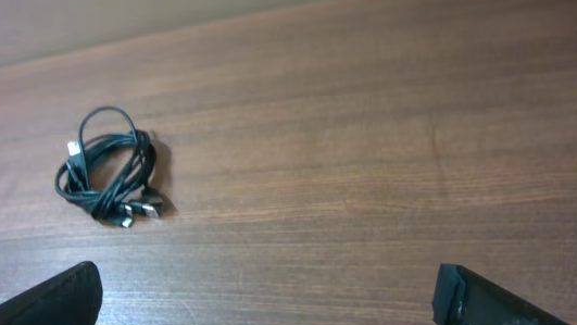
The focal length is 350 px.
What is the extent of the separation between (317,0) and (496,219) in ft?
1.364

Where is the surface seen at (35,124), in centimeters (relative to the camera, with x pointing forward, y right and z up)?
(46.3, -34.7, 5.2)

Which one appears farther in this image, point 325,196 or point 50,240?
point 50,240

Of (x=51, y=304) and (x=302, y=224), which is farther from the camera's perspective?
(x=302, y=224)

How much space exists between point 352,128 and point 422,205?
0.101 metres

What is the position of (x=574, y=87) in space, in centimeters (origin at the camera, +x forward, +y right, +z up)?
(31.2, 24.8, 6.5)

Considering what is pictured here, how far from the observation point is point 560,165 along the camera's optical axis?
0.870ft

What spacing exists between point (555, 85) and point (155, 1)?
1.767 ft

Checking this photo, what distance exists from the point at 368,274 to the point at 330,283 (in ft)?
0.085

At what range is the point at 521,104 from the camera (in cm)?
31.1

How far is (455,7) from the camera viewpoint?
0.441 m

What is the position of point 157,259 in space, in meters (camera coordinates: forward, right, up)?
(0.281, -0.106, -0.078)

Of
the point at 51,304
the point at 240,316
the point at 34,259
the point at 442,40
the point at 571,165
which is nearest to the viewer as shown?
the point at 51,304

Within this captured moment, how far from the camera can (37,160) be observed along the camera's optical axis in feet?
1.328

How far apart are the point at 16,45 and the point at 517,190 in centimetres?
78.3

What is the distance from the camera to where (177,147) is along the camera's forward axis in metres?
0.369

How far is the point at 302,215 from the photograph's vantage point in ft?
0.920

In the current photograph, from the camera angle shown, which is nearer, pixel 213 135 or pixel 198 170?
pixel 198 170

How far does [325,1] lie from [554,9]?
0.282 metres

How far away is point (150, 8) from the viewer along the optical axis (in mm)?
555

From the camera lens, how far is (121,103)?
0.451 meters

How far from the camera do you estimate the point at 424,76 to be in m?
0.363

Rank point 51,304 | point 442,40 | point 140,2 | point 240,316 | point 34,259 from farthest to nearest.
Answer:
point 140,2 > point 442,40 > point 34,259 > point 240,316 > point 51,304
